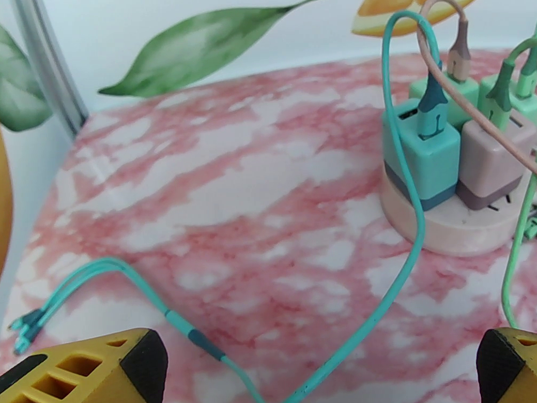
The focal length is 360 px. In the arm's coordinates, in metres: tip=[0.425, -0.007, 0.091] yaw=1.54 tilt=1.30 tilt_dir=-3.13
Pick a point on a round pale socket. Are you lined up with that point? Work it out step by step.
Round pale socket: pixel (446, 228)
Spot straight below the gripper: (326, 400)
Gap right in the image ≈ 0.072 m
Gap up in the image ≈ 0.079 m
Image right, in the arm's axes = (cos(yaw), sin(yaw)) = (cos(1.54), sin(1.54)) = (0.031, 1.000)
Image up, in the arm's axes = (-sin(yaw), cos(yaw)) = (-1.000, 0.031)
Move = gap right · image right + gap up · image up = 0.072 · (0.031, 1.000) + 0.079 · (-1.000, 0.031) = (-0.077, 0.074) m
Target = tip + move = (0.425, -0.007) + (-0.077, 0.074) = (0.348, 0.067) m
Length of the move = √((-0.077)² + 0.074²) = 0.107 m
Lined up (within 0.02 m)? 0.107 ≥ 0.02, so no
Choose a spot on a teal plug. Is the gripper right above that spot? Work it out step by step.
Teal plug: pixel (422, 158)
Spot straight below the gripper: (326, 400)
Gap right in the image ≈ 0.054 m
Gap up in the image ≈ 0.085 m
Image right, in the arm's axes = (cos(yaw), sin(yaw)) = (cos(1.54), sin(1.54)) = (0.031, 1.000)
Image up, in the arm's axes = (-sin(yaw), cos(yaw)) = (-1.000, 0.031)
Move = gap right · image right + gap up · image up = 0.054 · (0.031, 1.000) + 0.085 · (-1.000, 0.031) = (-0.083, 0.057) m
Target = tip + move = (0.425, -0.007) + (-0.083, 0.057) = (0.342, 0.050) m
Length of the move = √((-0.083)² + 0.057²) = 0.101 m
Lined up (within 0.02 m)? 0.101 ≥ 0.02, so no
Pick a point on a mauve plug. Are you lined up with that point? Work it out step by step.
Mauve plug: pixel (492, 158)
Spot straight below the gripper: (326, 400)
Gap right in the image ≈ 0.089 m
Gap up in the image ≈ 0.082 m
Image right, in the arm's axes = (cos(yaw), sin(yaw)) = (cos(1.54), sin(1.54)) = (0.031, 1.000)
Image up, in the arm's axes = (-sin(yaw), cos(yaw)) = (-1.000, 0.031)
Move = gap right · image right + gap up · image up = 0.089 · (0.031, 1.000) + 0.082 · (-1.000, 0.031) = (-0.079, 0.092) m
Target = tip + move = (0.425, -0.007) + (-0.079, 0.092) = (0.346, 0.085) m
Length of the move = √((-0.079)² + 0.092²) = 0.121 m
Lined up (within 0.02 m)? 0.121 ≥ 0.02, so no
